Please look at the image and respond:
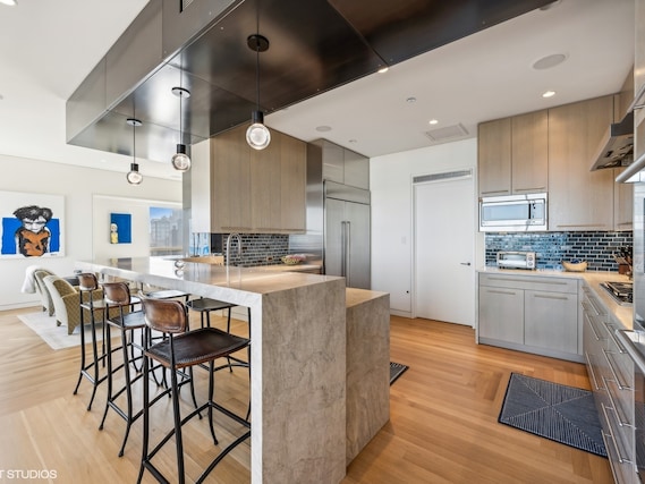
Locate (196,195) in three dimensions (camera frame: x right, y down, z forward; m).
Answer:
(-1.67, -0.62, 4.14)

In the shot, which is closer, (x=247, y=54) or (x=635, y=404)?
(x=635, y=404)

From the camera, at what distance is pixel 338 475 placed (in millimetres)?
1699

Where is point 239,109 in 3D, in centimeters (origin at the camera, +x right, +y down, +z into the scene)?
(-79, -127, 299)

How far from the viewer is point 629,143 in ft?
7.30

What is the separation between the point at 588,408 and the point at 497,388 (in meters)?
0.62

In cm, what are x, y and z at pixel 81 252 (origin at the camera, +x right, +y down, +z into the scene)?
(-511, 22, 664)

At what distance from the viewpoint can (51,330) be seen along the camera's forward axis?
4.53m

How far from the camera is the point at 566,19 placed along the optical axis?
2060mm

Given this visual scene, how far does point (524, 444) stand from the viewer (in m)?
1.98

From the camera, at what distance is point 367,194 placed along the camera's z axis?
553 cm

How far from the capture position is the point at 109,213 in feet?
23.1

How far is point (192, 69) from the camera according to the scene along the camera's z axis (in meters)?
2.20

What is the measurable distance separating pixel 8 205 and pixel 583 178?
887 cm

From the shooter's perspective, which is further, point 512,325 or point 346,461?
point 512,325

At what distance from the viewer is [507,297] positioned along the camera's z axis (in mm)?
3562

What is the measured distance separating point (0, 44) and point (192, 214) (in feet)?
7.43

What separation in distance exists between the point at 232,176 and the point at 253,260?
4.35 feet

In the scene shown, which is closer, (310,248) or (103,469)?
(103,469)

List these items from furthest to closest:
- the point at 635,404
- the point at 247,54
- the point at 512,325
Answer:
the point at 512,325, the point at 247,54, the point at 635,404

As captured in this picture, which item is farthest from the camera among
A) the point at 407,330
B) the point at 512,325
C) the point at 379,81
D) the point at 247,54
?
the point at 407,330

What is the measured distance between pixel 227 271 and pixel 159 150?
9.87ft

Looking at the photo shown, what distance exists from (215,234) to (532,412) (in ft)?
13.5
